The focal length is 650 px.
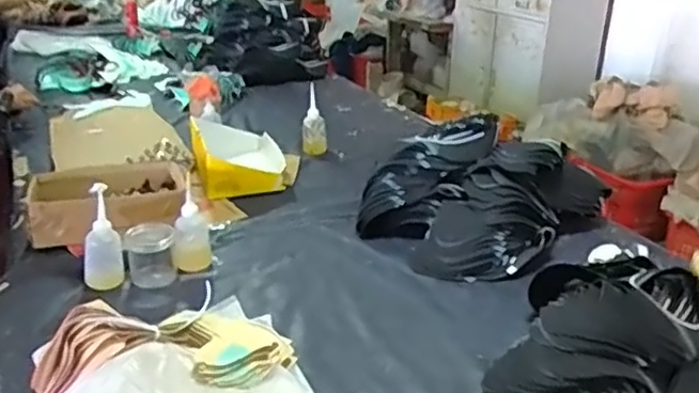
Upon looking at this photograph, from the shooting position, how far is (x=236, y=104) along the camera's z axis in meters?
2.125

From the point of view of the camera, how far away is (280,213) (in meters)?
1.410

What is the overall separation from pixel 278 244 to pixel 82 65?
1.389m

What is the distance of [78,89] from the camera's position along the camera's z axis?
2291 mm

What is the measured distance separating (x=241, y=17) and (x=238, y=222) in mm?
1253

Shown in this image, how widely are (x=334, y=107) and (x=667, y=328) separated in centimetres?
136.4

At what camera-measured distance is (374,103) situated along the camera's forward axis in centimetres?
227.1

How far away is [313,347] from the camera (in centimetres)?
100.4

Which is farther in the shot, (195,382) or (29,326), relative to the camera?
(29,326)

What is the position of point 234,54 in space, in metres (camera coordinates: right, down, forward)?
(-0.429, -0.529, 2.442)

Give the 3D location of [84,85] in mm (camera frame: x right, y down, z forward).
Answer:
(-928, -388, 2294)

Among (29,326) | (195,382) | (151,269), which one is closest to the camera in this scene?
(195,382)

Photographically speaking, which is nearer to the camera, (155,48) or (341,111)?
(341,111)

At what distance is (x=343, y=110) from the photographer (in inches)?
82.99

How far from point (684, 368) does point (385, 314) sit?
44.6 cm

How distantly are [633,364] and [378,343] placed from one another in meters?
0.362

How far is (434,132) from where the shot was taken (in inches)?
57.33

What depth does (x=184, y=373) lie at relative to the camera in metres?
0.812

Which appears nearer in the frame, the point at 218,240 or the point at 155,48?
the point at 218,240

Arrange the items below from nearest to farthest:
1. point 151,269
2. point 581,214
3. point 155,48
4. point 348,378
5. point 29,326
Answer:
point 348,378 → point 29,326 → point 151,269 → point 581,214 → point 155,48

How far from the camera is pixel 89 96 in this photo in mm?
2190

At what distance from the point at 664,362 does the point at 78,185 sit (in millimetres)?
1198

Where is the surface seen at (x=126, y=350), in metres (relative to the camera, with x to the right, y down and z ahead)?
(-0.276, 0.191, 0.809)
